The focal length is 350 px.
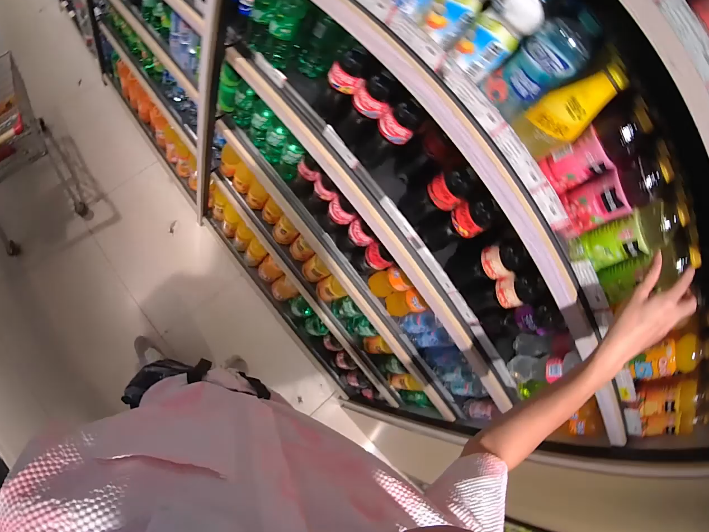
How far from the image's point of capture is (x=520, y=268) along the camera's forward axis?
576 millimetres

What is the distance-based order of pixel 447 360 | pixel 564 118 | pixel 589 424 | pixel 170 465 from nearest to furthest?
1. pixel 170 465
2. pixel 564 118
3. pixel 589 424
4. pixel 447 360

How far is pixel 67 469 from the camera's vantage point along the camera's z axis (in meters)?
0.154

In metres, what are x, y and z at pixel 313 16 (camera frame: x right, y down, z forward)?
(-0.061, -0.497, 0.552)

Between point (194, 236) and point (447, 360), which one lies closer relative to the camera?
point (447, 360)

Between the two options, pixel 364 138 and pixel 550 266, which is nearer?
pixel 550 266

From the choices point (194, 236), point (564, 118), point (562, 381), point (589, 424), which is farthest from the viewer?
point (194, 236)

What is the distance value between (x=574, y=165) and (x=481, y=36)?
0.663ft

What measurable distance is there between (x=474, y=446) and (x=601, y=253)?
341 mm

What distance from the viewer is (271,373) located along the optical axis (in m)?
1.685

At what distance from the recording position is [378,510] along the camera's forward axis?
258 millimetres

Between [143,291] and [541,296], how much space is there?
169.2cm

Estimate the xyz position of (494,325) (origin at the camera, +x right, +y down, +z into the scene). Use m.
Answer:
(0.310, 0.130, 0.705)

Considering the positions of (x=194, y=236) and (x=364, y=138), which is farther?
(x=194, y=236)

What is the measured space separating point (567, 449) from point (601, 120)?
2.352 feet

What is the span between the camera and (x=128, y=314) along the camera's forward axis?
4.737ft

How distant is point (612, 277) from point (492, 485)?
337 mm

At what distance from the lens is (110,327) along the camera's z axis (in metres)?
1.347

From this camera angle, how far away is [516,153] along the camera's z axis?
404 mm

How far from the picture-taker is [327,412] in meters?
1.910

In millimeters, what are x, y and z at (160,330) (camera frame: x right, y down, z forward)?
(-964, 337, 1513)

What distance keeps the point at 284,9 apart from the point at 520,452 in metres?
0.863

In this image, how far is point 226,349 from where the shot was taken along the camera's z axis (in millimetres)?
1632
